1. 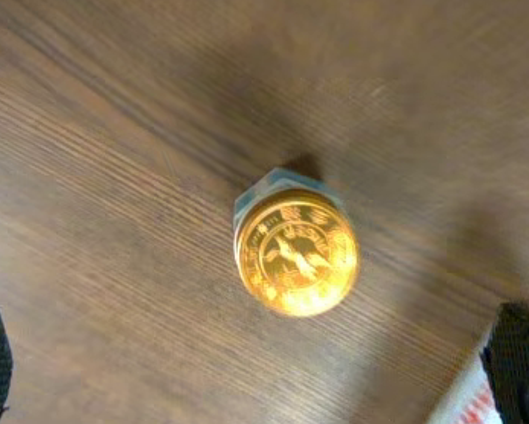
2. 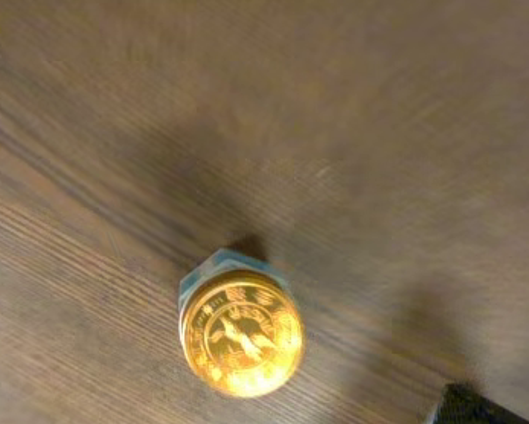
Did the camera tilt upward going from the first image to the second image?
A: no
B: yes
B
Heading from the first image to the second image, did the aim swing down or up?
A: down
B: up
B
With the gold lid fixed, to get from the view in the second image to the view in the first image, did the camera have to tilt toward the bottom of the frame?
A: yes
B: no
A
